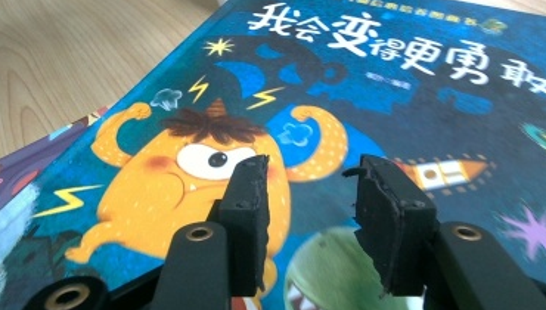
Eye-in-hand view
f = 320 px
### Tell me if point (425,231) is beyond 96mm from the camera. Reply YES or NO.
NO

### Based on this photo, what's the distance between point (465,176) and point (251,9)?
Best guess: 165mm.

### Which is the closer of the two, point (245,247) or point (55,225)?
I'd say point (245,247).

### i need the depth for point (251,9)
Somewhere near 214mm.

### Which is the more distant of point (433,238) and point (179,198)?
Point (179,198) is further away.

